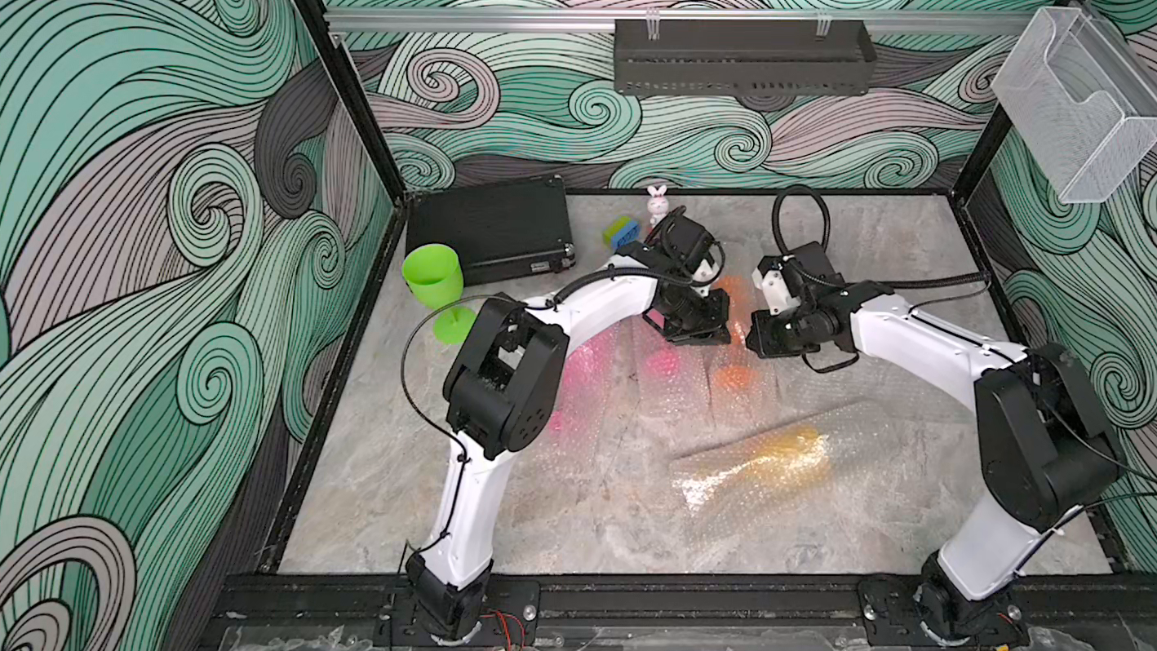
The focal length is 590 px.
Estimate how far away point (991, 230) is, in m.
1.185
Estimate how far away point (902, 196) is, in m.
1.255
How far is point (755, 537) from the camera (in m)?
0.811
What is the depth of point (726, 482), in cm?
78.2
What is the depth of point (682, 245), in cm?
79.1
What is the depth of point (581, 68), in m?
1.074
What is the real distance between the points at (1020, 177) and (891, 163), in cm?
23.3
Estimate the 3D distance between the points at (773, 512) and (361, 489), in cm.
58.3
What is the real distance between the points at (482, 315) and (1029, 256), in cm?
97.7
